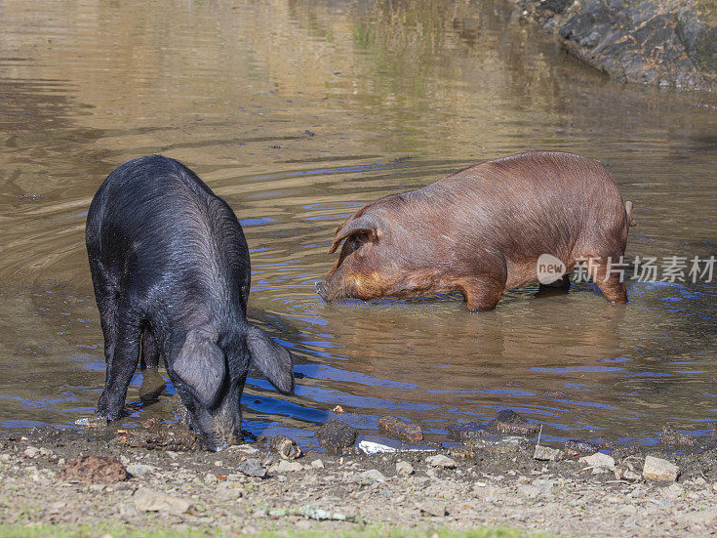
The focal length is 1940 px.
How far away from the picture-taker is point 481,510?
9.67 meters

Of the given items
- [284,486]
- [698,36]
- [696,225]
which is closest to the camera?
[284,486]

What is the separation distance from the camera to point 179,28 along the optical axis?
47041 mm

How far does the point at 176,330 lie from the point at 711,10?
92.0 ft

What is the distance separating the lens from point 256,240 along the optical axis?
19456mm

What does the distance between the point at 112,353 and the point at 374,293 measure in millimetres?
4863

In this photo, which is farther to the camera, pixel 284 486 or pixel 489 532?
pixel 284 486

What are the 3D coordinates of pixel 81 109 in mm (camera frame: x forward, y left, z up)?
(30166, 4314, 2476)

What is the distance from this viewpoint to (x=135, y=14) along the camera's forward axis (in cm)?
5014

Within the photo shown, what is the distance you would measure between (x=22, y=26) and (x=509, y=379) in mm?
32447

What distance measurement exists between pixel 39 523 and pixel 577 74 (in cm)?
3245

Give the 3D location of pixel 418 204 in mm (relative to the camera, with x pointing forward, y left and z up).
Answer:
(16405, -512, 545)

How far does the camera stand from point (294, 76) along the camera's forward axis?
37378 millimetres

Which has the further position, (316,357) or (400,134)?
(400,134)

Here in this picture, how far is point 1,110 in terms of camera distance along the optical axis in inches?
1150

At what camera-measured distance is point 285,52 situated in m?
41.6

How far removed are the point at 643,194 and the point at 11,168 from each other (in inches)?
304

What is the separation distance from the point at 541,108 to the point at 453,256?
1814cm

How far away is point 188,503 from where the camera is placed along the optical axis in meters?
9.34

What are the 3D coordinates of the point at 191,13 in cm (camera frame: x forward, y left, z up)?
(5192, 447, 685)

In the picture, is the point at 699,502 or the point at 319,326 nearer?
the point at 699,502

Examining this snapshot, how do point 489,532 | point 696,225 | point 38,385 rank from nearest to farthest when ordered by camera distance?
point 489,532, point 38,385, point 696,225

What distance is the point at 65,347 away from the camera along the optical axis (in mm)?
14130
